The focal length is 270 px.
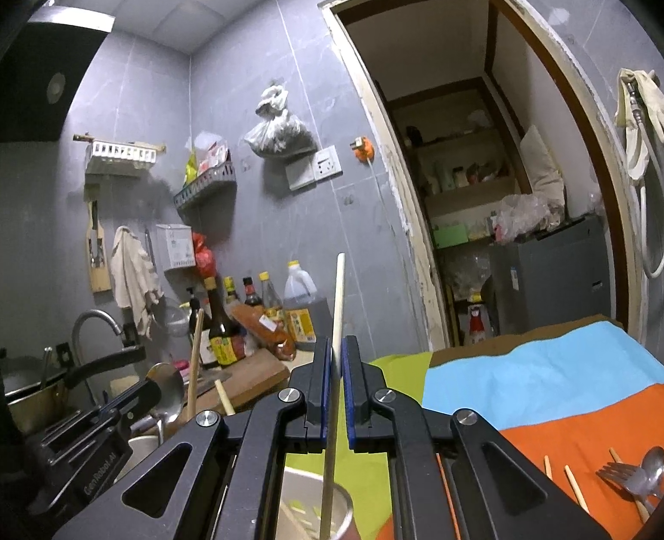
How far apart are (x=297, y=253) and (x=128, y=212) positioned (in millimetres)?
604

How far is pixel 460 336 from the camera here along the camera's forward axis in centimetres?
159.8

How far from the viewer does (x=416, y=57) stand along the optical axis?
54.90 inches

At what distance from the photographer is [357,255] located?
719mm

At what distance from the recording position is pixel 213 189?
2.777ft

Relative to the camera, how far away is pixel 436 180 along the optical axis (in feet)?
5.76

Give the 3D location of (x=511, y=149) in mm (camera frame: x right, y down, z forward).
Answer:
(1268, -860, 1408)

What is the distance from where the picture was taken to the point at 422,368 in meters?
0.39

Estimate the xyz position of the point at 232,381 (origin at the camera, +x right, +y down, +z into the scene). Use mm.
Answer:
(-203, 227, 480)

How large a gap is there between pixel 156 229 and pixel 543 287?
1.44m

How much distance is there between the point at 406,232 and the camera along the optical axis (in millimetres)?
665

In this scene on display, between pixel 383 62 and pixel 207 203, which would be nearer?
pixel 207 203

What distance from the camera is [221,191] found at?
887mm

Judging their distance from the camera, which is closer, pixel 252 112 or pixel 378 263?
pixel 378 263

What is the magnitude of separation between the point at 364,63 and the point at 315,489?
3.398 ft

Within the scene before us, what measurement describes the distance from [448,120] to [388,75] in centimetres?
58.1

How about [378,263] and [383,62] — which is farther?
[383,62]

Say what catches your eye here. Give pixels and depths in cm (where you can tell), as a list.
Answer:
- chopstick [336,331]
- cup [333,516]
- cloth [548,374]: 23.0 cm
- fork [622,477]
